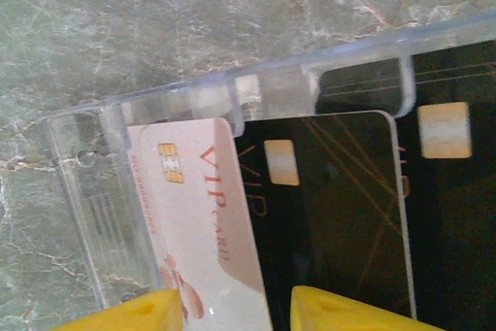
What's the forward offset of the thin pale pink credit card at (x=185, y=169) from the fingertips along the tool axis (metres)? About 0.022 metres.
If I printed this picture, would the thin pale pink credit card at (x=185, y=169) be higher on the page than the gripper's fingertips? Yes.
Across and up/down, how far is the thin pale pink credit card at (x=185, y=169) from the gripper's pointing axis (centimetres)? 1.3 centimetres to the left / 2.6 centimetres up.
